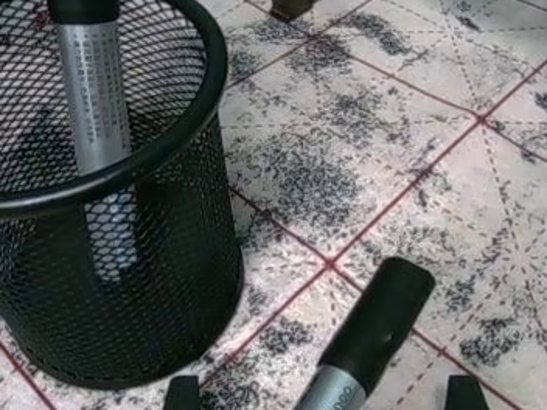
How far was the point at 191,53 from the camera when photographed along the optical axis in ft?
0.56

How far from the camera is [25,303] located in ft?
0.53

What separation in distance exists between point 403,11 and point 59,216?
24.7 centimetres

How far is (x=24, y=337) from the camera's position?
18.3 centimetres

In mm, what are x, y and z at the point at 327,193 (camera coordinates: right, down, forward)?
(22, -5, 247)

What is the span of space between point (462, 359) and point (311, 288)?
0.187 ft

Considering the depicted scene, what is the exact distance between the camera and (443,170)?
0.25 meters

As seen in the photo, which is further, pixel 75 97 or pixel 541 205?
pixel 541 205

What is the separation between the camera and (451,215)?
0.24 metres

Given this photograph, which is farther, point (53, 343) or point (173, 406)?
point (53, 343)

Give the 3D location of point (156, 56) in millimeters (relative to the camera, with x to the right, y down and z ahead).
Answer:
(-36, -46, 189)

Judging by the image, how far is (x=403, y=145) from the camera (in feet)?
0.86

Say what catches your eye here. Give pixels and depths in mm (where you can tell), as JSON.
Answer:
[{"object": "black mesh pen holder", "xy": [36, 93]}, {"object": "marker", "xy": [337, 390], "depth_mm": 181}]

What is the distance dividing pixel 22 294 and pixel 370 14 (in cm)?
23.9

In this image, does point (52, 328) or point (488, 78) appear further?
point (488, 78)

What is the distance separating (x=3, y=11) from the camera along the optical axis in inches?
7.32

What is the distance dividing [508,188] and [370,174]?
5.6 centimetres

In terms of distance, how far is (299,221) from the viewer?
0.784 feet
